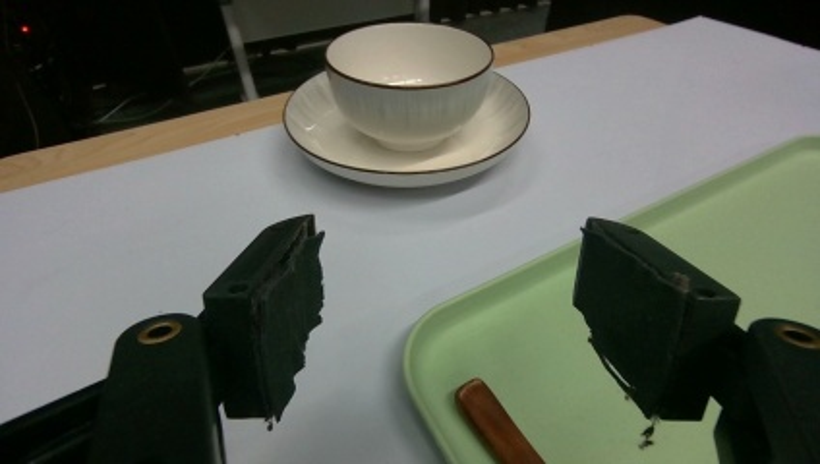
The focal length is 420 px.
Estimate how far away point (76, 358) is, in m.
0.20
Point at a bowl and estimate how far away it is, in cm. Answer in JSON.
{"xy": [409, 68], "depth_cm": 32.3}
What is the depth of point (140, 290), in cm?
22.5
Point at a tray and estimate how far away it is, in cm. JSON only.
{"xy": [501, 335], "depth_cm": 19.6}
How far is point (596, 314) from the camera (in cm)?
9.5
